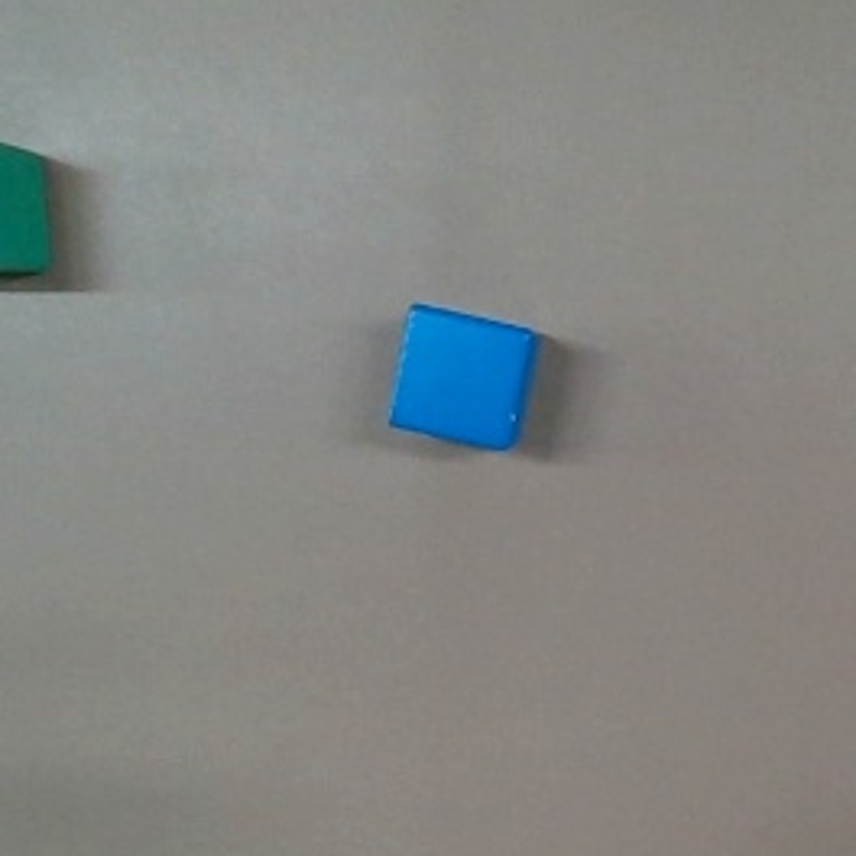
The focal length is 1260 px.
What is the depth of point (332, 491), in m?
0.564
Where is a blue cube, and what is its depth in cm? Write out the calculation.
Pixel: (462, 377)
Edge pixels: (400, 363), (526, 393)
Size in pixels = sqrt((526 - 400)^2 + (393 - 363)^2) = 130 px
True size: about 5.2 cm
Depth = focal length * true size / size in pixels = 1260 * 5.2 / 130 = 50.4 cm
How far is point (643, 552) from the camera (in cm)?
56.1
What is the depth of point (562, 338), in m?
0.544
